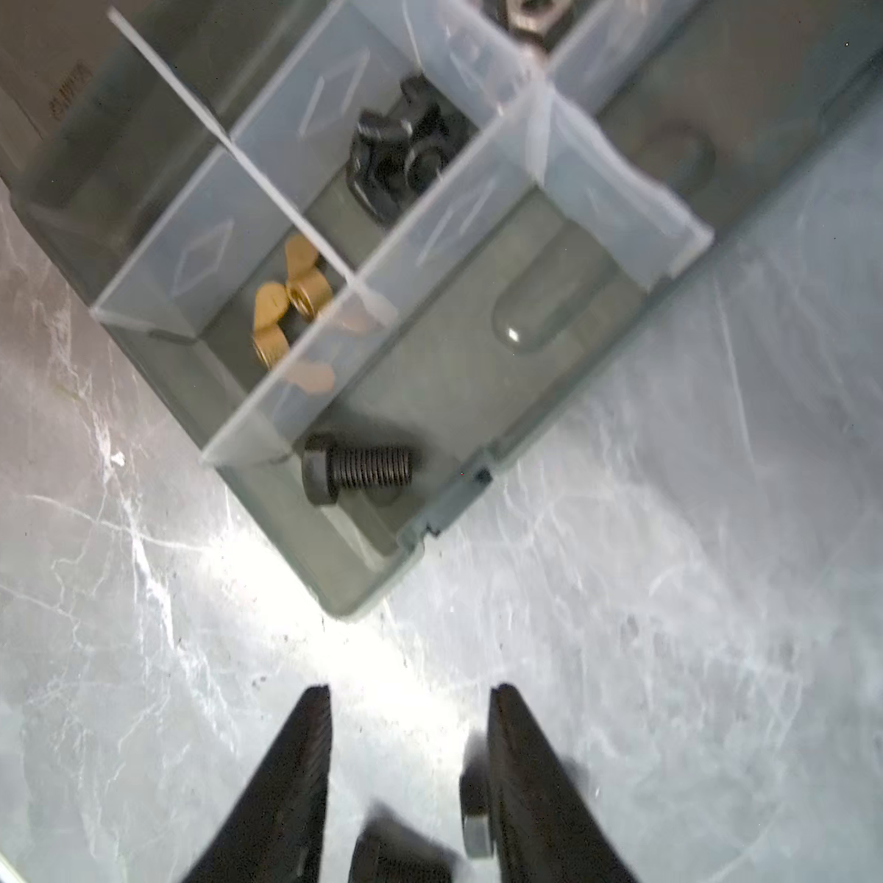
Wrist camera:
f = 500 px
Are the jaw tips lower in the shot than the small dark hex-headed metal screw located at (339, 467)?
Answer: Yes.
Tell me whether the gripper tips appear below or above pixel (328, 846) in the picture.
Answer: Above.
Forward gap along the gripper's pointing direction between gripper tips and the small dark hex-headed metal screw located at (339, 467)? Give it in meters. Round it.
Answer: 0.10 m.
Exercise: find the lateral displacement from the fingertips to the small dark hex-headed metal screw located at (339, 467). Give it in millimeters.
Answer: Left: 24 mm.
